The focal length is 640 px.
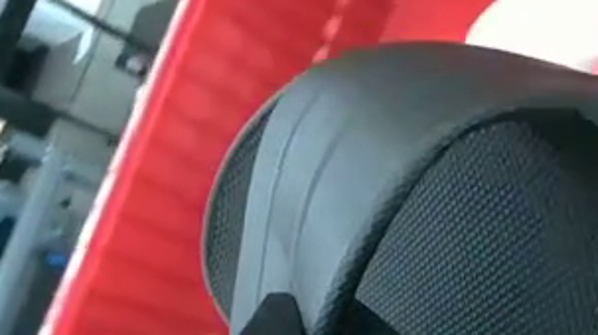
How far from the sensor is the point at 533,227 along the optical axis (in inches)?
5.58

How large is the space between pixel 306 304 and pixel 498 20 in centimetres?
46.1

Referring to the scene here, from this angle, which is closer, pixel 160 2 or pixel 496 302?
pixel 496 302

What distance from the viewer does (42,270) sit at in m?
2.656

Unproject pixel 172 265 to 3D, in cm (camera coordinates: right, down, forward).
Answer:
(-10.8, 8.3, 53.4)

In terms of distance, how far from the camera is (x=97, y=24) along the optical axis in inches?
127.70

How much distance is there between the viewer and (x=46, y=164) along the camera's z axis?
9.601 ft

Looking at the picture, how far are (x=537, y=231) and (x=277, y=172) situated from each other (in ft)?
0.191

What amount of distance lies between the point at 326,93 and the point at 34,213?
9.891 ft

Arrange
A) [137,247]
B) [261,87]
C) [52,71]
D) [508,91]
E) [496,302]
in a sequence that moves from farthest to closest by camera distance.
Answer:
1. [52,71]
2. [261,87]
3. [137,247]
4. [496,302]
5. [508,91]

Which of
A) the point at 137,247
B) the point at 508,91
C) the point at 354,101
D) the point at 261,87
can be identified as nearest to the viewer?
the point at 508,91

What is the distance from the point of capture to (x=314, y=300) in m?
0.089

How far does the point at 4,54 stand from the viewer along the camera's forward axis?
9.818 ft

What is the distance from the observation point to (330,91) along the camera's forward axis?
13.2 centimetres

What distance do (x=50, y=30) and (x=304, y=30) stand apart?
3.535 metres

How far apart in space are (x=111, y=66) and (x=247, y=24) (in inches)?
128.21

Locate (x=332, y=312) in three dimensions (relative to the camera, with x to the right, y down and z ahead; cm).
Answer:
(0.4, 2.0, 8.5)

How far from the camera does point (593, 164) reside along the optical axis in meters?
0.134

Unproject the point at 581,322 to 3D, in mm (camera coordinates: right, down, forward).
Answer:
(60, 33, 138)

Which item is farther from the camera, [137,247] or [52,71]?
[52,71]

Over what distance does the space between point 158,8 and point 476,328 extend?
3964 mm

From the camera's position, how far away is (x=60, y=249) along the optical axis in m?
2.884

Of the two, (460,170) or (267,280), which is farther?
(460,170)
